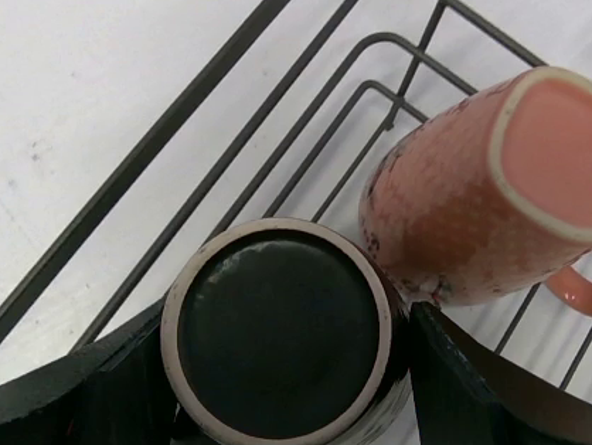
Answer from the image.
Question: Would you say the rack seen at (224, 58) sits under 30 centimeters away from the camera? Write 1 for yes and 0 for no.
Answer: 1

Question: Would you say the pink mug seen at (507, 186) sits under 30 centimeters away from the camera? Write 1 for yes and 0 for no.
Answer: 1

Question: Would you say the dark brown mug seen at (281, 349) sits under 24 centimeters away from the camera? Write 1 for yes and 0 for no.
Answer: 1

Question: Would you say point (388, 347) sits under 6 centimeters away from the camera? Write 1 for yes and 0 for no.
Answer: 0

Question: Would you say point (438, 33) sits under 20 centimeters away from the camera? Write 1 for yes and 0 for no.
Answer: 0

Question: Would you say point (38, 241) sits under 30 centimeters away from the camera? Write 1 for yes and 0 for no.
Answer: 1

